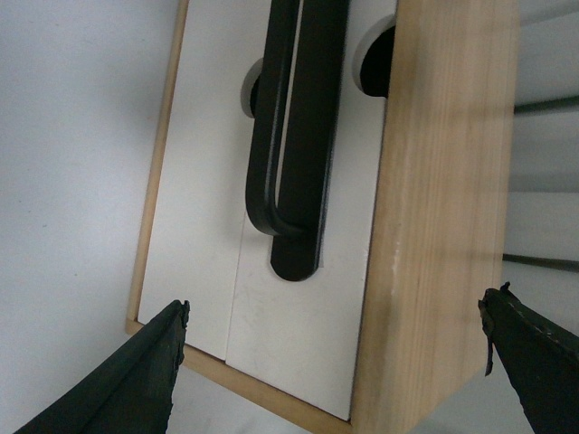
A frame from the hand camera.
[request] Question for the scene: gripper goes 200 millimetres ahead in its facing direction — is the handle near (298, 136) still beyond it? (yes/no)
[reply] No.
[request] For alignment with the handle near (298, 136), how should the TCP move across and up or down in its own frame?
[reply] Left by 4 millimetres, up by 20 millimetres.
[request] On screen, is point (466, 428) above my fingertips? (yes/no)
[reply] No.
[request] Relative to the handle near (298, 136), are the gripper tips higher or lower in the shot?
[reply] Lower.
